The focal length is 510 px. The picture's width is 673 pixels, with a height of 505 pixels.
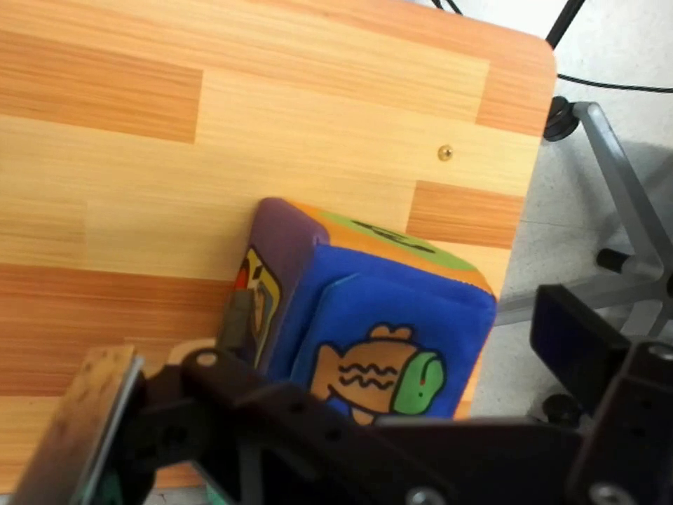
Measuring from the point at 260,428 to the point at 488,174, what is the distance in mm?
216

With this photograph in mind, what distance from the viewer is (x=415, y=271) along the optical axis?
0.17 meters

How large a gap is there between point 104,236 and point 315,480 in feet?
0.58

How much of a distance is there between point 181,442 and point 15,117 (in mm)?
164

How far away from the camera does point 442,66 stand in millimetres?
251

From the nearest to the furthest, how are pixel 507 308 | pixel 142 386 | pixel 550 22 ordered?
pixel 142 386 → pixel 550 22 → pixel 507 308

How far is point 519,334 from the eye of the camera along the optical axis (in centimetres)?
113.7

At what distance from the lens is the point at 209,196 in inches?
9.13

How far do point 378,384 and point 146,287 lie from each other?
0.12 meters

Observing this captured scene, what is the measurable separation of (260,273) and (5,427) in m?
0.14

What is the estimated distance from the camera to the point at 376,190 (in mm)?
256

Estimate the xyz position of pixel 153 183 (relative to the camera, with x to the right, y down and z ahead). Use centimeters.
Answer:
(-8.0, -3.0, 22.3)

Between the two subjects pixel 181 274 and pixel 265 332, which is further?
pixel 181 274

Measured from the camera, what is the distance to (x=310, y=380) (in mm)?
166

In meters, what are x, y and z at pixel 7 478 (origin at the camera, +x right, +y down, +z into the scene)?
(-0.156, 0.107, 0.236)

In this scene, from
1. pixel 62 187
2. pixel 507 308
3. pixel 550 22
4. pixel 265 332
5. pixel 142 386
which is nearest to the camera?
pixel 142 386

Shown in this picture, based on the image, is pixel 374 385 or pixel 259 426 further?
pixel 374 385

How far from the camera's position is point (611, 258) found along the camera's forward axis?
109.6 cm

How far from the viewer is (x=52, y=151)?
8.18 inches

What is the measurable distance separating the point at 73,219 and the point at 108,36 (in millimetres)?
77

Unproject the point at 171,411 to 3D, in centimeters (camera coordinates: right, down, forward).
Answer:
(-3.3, 3.2, 10.3)

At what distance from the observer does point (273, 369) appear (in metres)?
0.17

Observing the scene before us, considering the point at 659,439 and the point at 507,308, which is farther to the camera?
the point at 507,308
